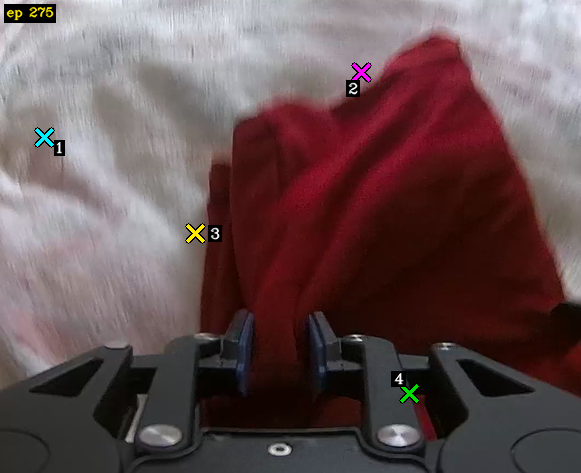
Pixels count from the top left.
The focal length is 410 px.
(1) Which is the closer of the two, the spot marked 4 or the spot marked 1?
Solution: the spot marked 4
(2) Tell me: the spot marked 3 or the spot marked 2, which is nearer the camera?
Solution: the spot marked 3
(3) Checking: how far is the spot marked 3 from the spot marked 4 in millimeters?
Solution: approximately 184mm
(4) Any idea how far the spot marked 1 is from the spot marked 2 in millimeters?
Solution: approximately 294mm
